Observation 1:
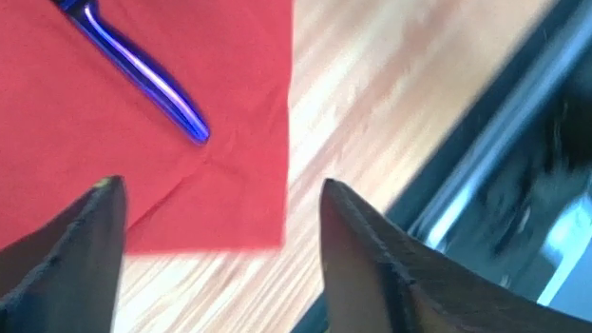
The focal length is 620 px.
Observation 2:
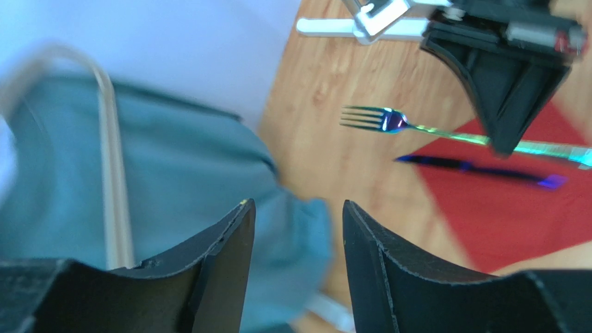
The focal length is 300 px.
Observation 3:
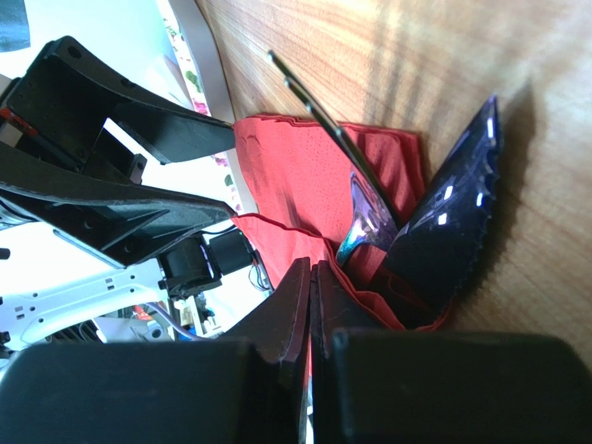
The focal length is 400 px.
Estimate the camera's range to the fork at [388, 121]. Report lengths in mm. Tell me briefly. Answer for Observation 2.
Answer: Roughly 288 mm from the viewpoint.
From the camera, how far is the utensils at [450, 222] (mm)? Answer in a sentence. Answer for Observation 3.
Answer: I'd estimate 63 mm.
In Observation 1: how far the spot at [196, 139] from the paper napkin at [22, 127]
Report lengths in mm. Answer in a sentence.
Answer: I'd say 98 mm.
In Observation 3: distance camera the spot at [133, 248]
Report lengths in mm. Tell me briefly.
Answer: Depth: 255 mm.
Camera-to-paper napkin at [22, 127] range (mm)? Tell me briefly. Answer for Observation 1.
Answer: Roughly 316 mm.
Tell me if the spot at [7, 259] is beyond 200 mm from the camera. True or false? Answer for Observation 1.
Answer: False.
